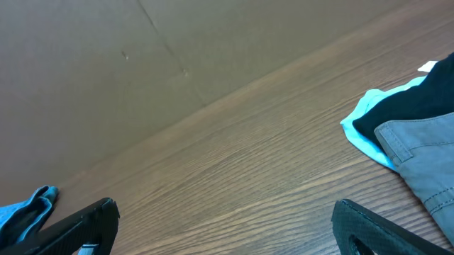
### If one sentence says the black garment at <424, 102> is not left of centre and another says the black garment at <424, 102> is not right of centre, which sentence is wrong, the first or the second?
The second.

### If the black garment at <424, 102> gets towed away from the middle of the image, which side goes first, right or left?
Right.

